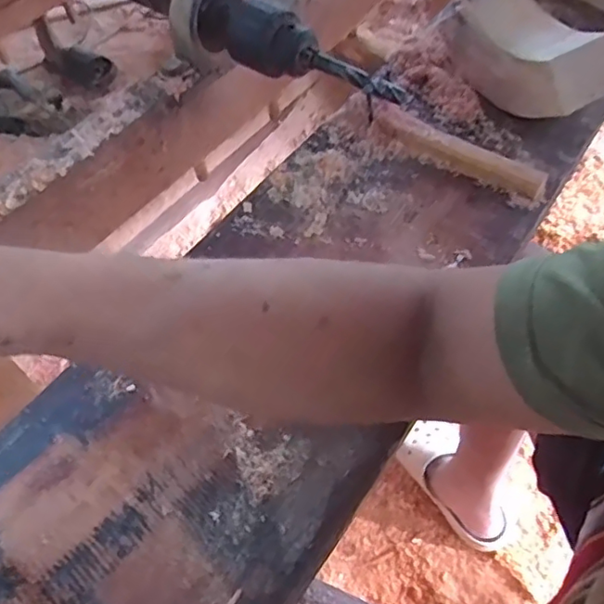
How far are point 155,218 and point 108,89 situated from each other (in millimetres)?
577

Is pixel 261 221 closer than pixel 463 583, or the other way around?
pixel 261 221

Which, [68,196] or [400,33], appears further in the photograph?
[400,33]

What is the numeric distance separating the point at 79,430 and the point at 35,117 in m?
1.395

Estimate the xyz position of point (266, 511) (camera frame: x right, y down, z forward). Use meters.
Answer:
(-0.023, 0.135, 0.372)

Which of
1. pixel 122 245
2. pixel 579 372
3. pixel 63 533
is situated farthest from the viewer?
pixel 122 245

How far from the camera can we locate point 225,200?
1.418 meters

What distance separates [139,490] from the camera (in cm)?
38.1

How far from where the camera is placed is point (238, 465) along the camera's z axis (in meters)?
0.388

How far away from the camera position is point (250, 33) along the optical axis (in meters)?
0.540

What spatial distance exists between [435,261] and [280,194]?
149 mm

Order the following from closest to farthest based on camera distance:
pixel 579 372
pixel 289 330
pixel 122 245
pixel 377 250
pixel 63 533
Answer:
pixel 579 372
pixel 289 330
pixel 63 533
pixel 377 250
pixel 122 245

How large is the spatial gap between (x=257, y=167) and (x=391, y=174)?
3.146 feet

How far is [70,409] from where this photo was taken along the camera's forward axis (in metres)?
0.416

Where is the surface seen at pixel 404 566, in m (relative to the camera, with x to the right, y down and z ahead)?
(0.165, 0.424, 0.928)

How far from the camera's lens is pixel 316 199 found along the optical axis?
1.691 feet

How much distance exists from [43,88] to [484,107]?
130.1 cm

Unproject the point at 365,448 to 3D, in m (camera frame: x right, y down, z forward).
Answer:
(0.042, 0.098, 0.388)

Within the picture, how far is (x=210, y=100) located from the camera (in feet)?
2.155

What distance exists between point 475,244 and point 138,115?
13.61 inches

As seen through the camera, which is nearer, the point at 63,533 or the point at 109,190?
the point at 63,533

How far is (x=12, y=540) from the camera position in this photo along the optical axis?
1.201 feet

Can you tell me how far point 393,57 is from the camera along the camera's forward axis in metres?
0.621
